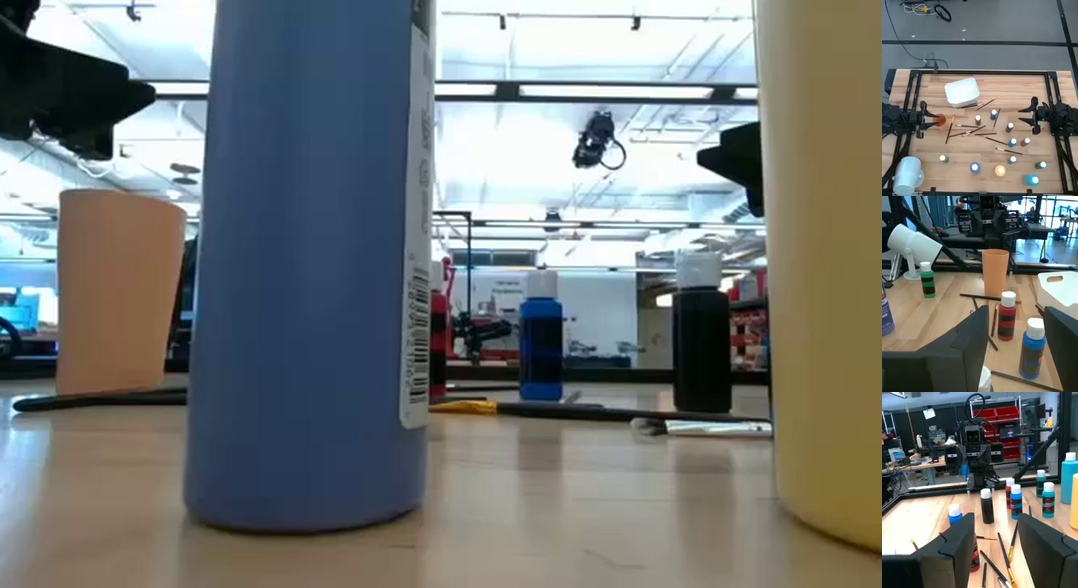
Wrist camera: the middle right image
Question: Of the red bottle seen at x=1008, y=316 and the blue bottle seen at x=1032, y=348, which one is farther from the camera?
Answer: red bottle

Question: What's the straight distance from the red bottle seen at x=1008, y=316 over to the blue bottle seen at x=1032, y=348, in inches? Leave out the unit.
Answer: 3.8

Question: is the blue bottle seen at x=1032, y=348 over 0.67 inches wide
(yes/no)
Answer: yes

